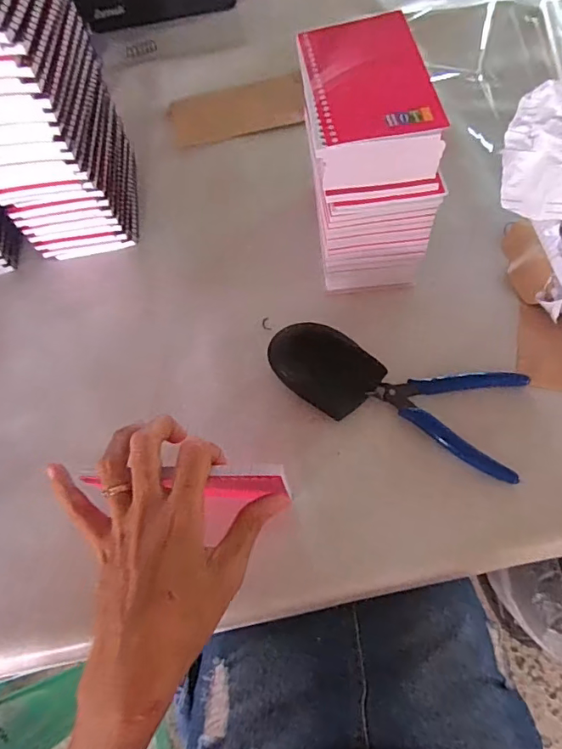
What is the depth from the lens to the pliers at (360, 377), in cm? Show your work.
Edge pixels: (283, 328), (521, 387)
Real size across the line of sight ≈ 19.2 cm
Size in the image = √((521 − 283)² + (387 − 328)²) = 245 px
Focal length ≈ 490 px
Distance = focal length × real size ÷ size in the image = 490 × 19.2 ÷ 245 = 38.4 cm
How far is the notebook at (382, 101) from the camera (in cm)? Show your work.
Edge pixels: (360, 19), (389, 184)
Real size across the line of sight ≈ 12.3 cm
Size in the image = √((389 − 360)² + (184 − 19)²) = 168 px
Distance = focal length × real size ÷ size in the image = 490 × 12.3 ÷ 168 = 35.9 cm
